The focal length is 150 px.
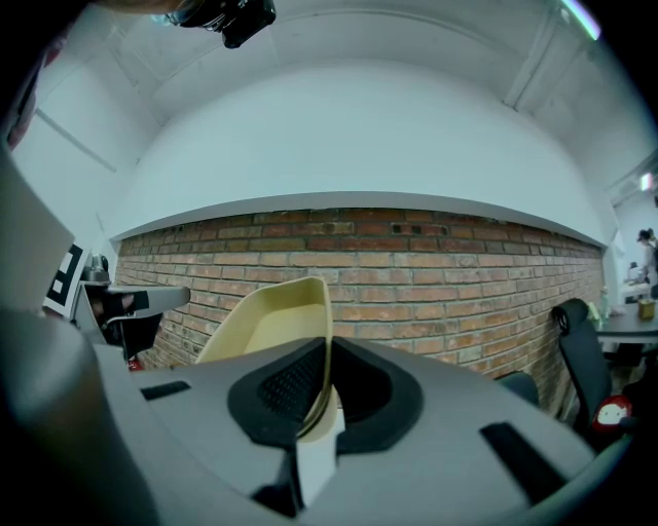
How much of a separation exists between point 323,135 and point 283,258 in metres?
0.48

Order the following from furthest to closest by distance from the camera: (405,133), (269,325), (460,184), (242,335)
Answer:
(405,133)
(460,184)
(269,325)
(242,335)

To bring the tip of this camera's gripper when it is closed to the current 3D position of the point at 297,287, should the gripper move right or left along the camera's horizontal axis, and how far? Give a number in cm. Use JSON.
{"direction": "left", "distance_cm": 3.2}

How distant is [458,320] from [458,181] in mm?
465

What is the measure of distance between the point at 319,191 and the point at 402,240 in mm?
320

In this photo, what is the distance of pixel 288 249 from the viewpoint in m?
0.54

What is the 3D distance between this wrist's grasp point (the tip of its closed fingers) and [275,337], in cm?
8.4

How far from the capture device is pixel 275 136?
0.50 meters

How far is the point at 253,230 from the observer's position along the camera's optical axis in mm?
574

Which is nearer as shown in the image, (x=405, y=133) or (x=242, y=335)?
(x=242, y=335)

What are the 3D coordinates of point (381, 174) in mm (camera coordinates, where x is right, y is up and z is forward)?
(158, 261, 413)

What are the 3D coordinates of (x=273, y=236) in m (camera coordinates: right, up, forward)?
(-0.205, 0.093, 0.557)

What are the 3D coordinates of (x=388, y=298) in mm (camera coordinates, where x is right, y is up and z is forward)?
(188, -117, 466)

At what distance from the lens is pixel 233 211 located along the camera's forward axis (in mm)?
515

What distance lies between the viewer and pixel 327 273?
50.6 centimetres

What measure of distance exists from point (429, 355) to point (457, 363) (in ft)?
0.41

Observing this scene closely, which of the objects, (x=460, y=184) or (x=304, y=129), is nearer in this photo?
(x=460, y=184)

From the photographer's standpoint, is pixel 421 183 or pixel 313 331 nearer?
pixel 313 331

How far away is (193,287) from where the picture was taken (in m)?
0.55

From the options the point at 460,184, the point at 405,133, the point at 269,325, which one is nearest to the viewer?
the point at 269,325

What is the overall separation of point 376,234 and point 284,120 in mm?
636

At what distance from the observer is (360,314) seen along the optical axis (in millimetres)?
465

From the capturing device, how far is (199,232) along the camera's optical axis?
2.012 ft

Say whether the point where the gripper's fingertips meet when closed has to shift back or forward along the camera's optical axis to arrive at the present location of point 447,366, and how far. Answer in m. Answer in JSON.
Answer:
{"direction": "back", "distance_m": 0.052}

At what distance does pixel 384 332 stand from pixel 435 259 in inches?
11.94

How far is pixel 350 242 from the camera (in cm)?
52.0

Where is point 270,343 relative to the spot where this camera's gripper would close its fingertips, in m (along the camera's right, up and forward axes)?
(-0.058, -0.039, 0.050)
